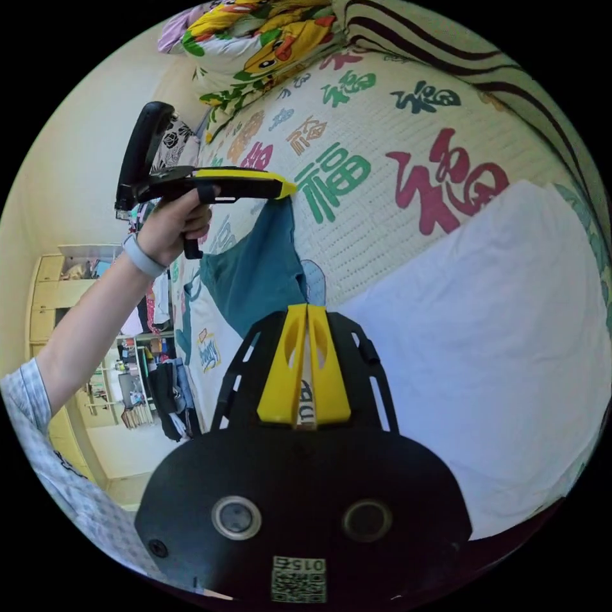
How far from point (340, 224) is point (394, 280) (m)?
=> roughly 0.076 m
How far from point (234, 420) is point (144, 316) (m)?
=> roughly 1.968 m
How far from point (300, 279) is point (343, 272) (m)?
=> roughly 0.050 m
